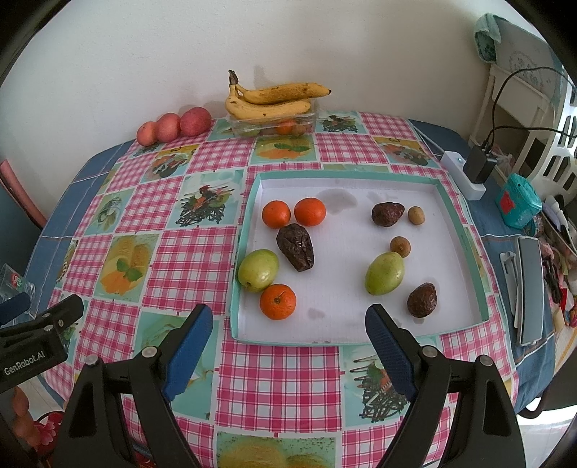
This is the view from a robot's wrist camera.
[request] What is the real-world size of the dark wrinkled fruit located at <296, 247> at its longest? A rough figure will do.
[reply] 5cm.
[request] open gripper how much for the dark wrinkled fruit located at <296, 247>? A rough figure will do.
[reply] 3cm.
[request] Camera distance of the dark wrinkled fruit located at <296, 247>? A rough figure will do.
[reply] 24cm.
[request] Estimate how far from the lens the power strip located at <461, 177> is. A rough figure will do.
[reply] 31cm.
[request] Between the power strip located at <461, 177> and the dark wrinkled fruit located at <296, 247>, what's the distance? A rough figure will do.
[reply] 35cm.
